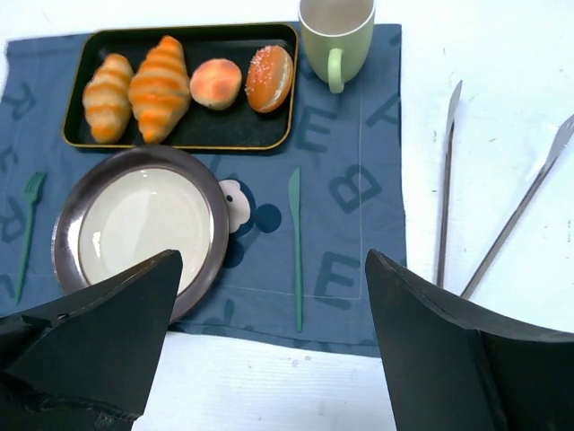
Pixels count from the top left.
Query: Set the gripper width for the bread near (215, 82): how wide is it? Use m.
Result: 0.065m
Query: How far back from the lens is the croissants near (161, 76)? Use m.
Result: 0.433m
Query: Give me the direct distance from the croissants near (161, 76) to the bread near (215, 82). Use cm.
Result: 6.8cm
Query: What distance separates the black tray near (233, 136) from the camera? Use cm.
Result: 44.9cm
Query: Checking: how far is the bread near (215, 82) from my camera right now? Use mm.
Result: 431mm
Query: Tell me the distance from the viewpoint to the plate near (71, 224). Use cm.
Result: 43.3cm
